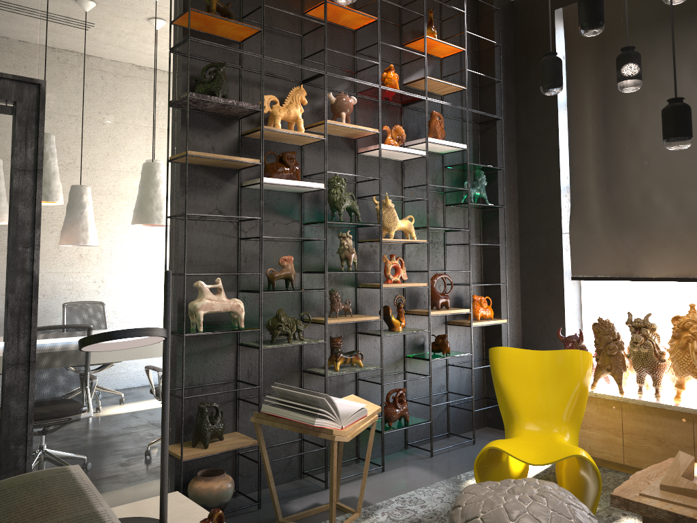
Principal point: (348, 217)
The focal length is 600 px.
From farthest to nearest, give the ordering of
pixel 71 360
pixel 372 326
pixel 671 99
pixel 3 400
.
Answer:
pixel 372 326 > pixel 71 360 > pixel 3 400 > pixel 671 99

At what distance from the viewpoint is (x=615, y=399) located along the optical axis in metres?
4.13

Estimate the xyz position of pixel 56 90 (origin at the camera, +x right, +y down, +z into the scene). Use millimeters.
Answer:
(-1598, -697, 3290)

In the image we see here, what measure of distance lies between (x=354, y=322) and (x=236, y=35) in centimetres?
204

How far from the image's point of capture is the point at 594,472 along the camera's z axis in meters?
3.28

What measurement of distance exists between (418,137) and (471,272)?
1.20 metres

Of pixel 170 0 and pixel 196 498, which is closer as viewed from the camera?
pixel 196 498

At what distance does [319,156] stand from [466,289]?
1.90 m

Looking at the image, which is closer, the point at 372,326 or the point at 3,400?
the point at 3,400

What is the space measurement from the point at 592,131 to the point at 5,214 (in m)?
4.34

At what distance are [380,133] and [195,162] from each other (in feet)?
4.58

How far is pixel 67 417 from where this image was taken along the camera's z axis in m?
3.22

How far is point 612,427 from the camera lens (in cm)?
418

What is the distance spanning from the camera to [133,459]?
135 inches

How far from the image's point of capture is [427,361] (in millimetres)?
4926

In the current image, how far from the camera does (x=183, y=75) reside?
371cm

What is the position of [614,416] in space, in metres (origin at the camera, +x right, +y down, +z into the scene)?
(1.84, 1.38, 4.17)

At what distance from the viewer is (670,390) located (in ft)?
14.1

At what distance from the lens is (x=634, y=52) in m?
3.15

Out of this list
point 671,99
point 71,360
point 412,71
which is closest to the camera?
point 671,99

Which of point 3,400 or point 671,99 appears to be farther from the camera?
point 3,400

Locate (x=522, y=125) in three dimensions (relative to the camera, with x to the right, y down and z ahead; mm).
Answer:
(1611, -854, 5577)

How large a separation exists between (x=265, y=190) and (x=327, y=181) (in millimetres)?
415
